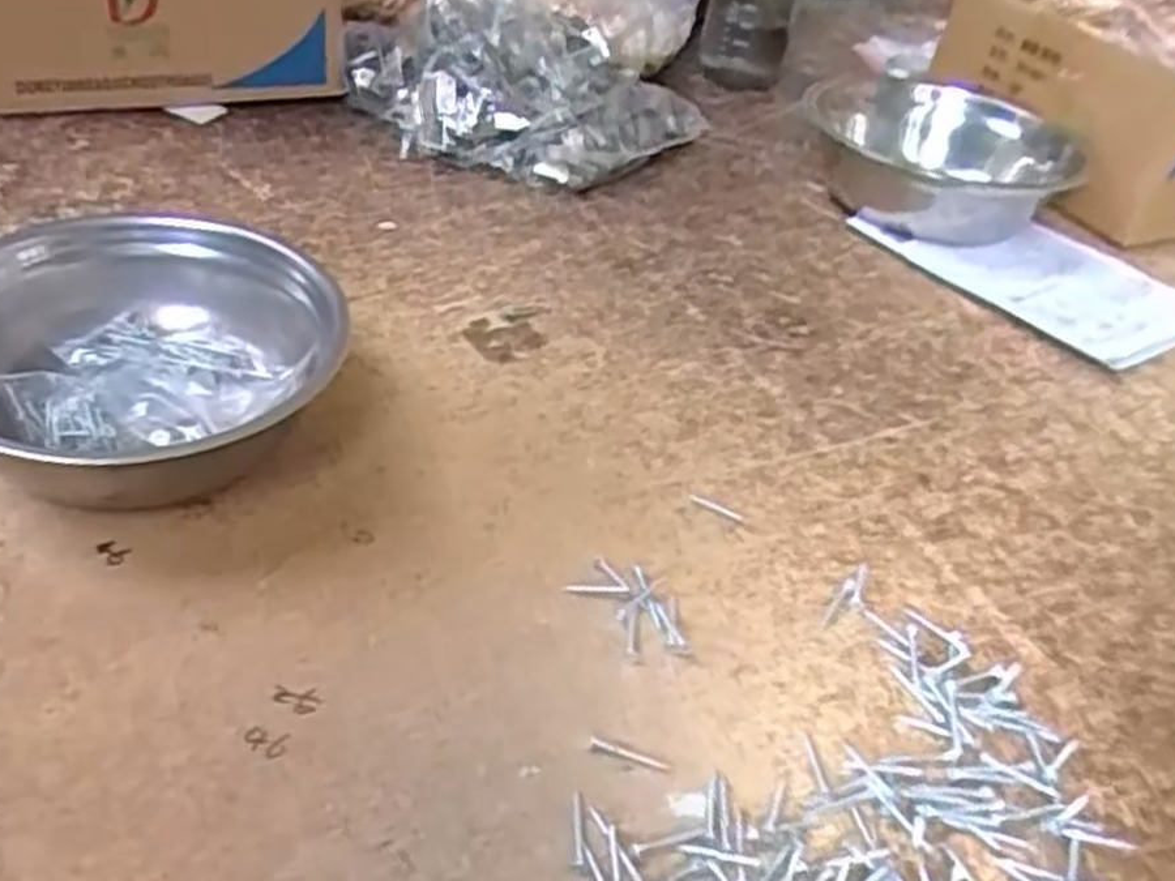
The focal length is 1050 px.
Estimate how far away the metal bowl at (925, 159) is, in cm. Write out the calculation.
Endpoints: (802, 107), (1079, 186)
Real size ≈ 23.0 cm
Apparent size = √((1079 - 802)² + (186 - 107)²) = 288 px
Depth = focal length · real size / apparent size = 1050 · 23.0 / 288 = 83.9 cm
